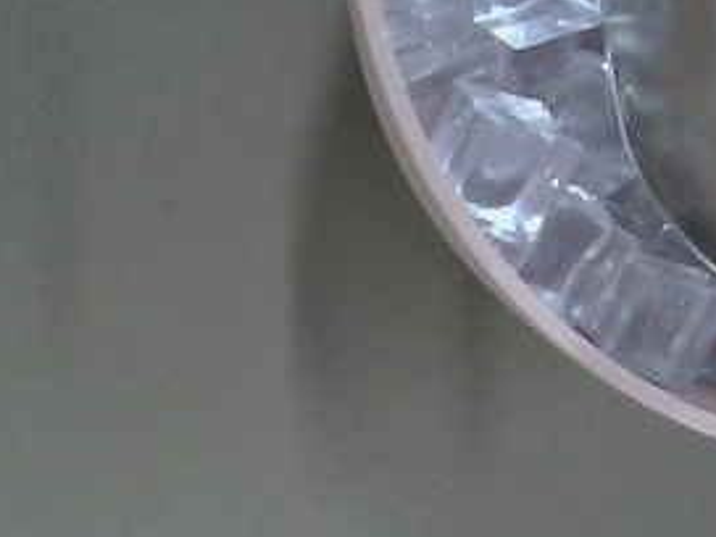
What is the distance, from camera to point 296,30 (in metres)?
0.302

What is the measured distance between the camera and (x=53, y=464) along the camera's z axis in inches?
11.18

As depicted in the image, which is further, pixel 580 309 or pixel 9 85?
pixel 9 85

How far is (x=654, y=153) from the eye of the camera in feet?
0.785

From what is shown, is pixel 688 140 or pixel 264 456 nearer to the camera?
pixel 688 140

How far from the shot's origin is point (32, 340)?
11.21 inches

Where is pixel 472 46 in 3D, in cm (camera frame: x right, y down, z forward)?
(2.2, -4.3, 24.7)

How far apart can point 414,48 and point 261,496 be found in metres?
0.115

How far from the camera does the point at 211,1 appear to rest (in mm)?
298

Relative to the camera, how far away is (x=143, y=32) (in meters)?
0.294

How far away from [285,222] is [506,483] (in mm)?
86

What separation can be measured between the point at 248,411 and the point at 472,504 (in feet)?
0.202

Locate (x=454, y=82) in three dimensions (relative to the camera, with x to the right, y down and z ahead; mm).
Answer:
(18, -36, 244)

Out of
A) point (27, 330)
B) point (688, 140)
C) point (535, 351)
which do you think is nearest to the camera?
point (688, 140)

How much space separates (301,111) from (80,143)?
0.054 meters

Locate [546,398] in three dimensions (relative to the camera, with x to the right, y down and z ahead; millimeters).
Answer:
(48, 33, 310)

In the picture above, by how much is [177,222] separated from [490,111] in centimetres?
8.8

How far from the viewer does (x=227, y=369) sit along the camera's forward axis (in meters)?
0.294

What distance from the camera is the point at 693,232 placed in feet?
0.776

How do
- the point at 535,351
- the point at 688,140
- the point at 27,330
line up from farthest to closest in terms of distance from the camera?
the point at 535,351 > the point at 27,330 > the point at 688,140

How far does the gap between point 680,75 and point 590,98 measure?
0.060 ft

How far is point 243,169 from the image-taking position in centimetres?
29.7

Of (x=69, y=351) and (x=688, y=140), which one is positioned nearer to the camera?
(x=688, y=140)
